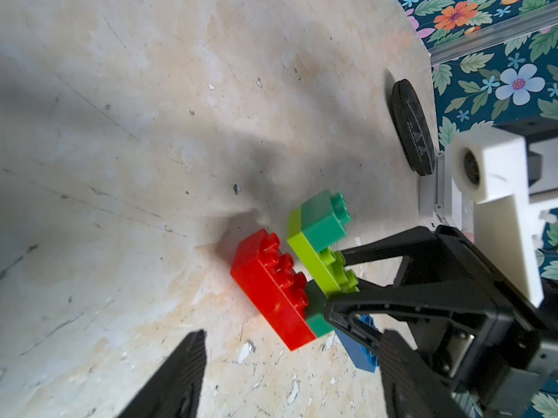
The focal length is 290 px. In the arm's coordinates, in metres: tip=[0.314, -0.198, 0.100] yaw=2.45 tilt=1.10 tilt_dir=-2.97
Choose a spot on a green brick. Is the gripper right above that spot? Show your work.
Green brick: pixel (325, 216)
Going straight down, the gripper lands at: (162, 318)
Error right in the picture ≈ 0.043 m
Error up in the picture ≈ 0.046 m
Picture right, in the arm's axes = (cos(yaw), sin(yaw)) = (cos(2.45), sin(2.45)) = (-0.770, 0.638)
Picture up, in the arm's axes = (-sin(yaw), cos(yaw)) = (-0.638, -0.770)
Move = error right * picture right + error up * picture up = 0.043 * (-0.770, 0.638) + 0.046 * (-0.638, -0.770) = (-0.062, -0.008) m
Target = tip + move = (0.314, -0.198) + (-0.062, -0.008) = (0.252, -0.206) m
Distance to move = sqrt((-0.062)^2 + (-0.008)^2) = 0.063 m
Lined up (within 0.02 m)? 0.063 >= 0.02, so no
